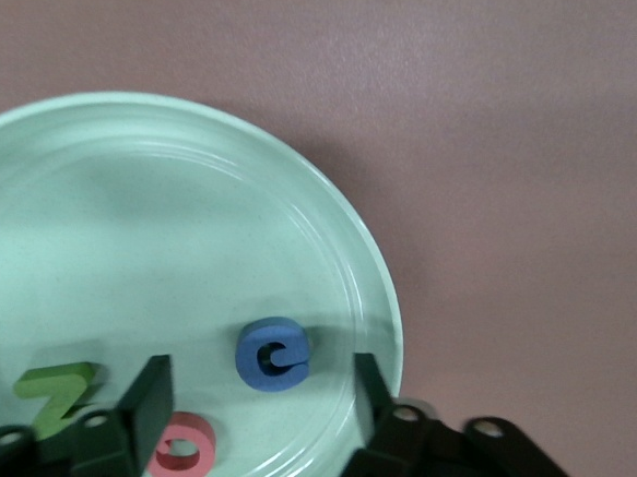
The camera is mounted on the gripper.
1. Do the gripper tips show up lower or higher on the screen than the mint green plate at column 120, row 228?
lower
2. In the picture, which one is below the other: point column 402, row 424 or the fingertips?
point column 402, row 424
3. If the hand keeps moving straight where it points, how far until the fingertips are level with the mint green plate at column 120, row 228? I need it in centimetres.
0.8 centimetres
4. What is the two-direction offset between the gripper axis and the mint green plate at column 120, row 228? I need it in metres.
0.055 metres to the left; 0.055 metres up
